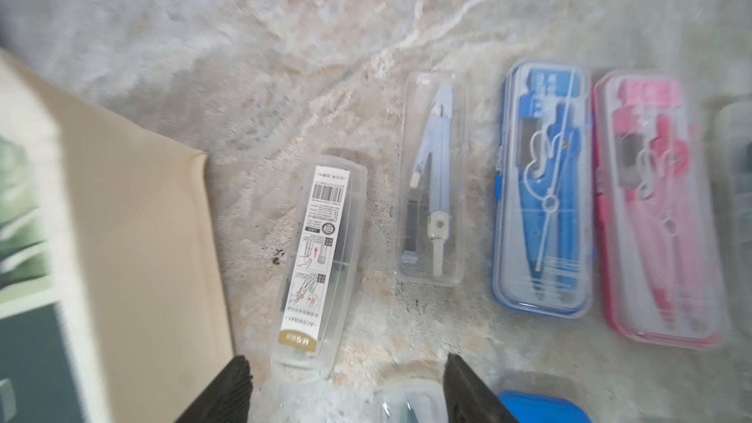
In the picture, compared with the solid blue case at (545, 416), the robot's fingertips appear higher.
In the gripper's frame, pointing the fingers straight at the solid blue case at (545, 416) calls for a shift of 11.1 cm right and 8.3 cm down.
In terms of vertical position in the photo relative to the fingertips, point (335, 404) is further down.
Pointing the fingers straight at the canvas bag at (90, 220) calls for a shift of 11.2 cm left and 2.4 cm up.
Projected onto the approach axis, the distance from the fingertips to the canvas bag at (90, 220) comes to 4.5 cm.
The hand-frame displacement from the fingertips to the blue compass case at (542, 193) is 12.2 cm right, 1.1 cm up and 10.0 cm forward.
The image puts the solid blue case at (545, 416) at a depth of 15.9 cm.
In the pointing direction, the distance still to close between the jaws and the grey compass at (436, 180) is 12.7 cm.
